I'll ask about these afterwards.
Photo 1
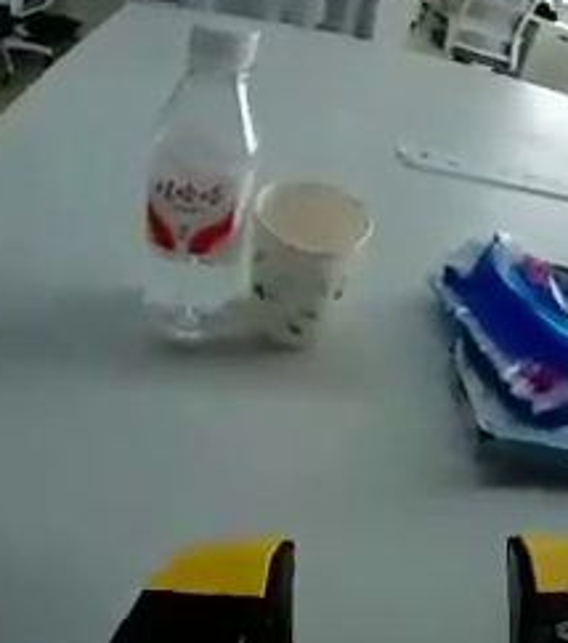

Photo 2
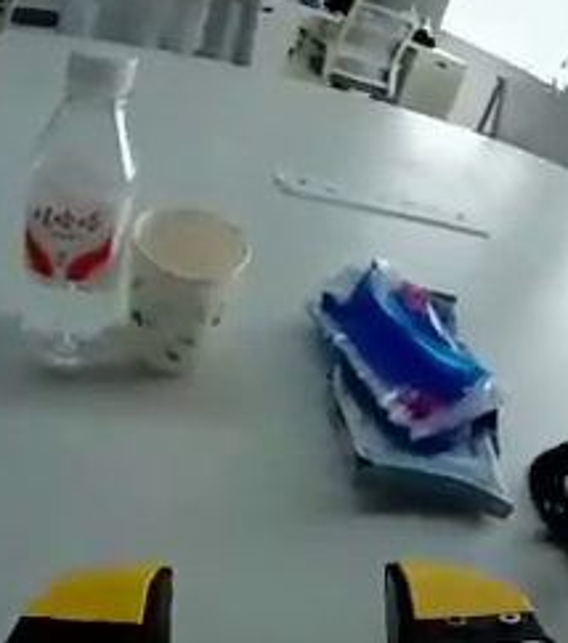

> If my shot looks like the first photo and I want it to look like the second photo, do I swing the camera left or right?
right
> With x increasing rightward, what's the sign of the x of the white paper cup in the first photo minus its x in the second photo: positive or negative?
positive
